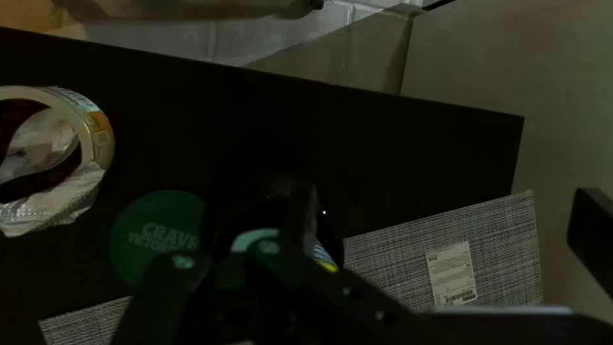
depth from camera for the surface at (405, 57)
a: 1139 mm
b: 258 mm
c: 423 mm
d: 694 mm
a
how far the surface at (2, 206) from the surface at (321, 72)
a: 854 mm
b: 426 mm
a
Estimate depth: the surface at (2, 206).
a: 332 mm
b: 665 mm
c: 942 mm
d: 470 mm
a
From where the camera stands, is the surface at (321, 72) or the surface at (224, 262) closer?
a: the surface at (321, 72)
b: the surface at (224, 262)
b
Between the surface at (53, 177) and the surface at (8, 15), how much farther out is the latter?
a: 152 mm
b: 317 mm
c: 1384 mm
d: 663 mm
d
